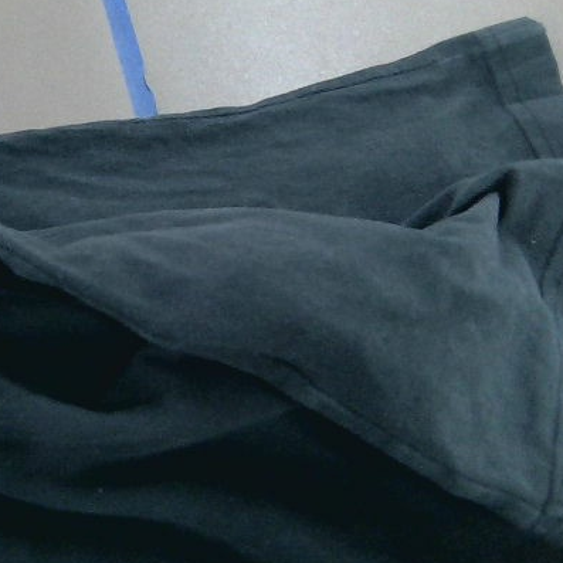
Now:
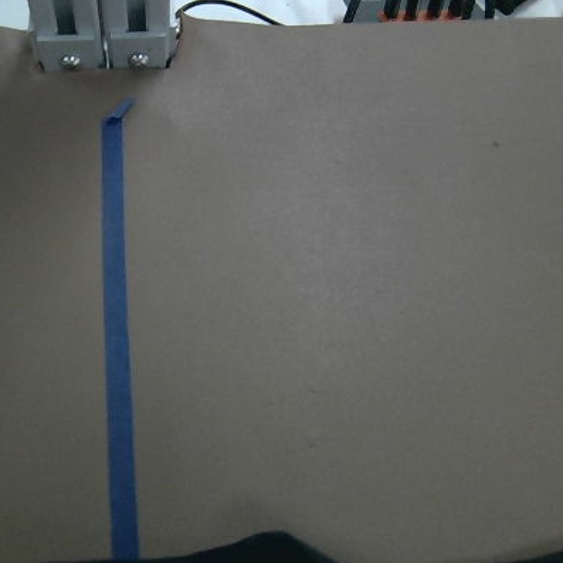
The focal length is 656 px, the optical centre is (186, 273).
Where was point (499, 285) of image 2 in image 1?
out of view
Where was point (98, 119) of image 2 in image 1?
out of view
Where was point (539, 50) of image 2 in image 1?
out of view
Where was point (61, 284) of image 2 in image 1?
out of view
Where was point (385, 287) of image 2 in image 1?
out of view
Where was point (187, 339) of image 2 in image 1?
out of view
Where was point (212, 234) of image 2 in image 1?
out of view
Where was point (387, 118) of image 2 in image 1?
out of view
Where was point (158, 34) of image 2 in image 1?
out of view
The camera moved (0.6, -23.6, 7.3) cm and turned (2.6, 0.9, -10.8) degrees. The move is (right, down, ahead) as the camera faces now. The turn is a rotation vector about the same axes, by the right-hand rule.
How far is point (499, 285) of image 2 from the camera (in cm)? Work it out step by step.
In image 1: out of view, so can't triangulate
Depth by eye ≈ 28.7 cm
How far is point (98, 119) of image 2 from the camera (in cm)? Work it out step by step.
In image 1: out of view, so can't triangulate
Depth by eye ≈ 31.4 cm
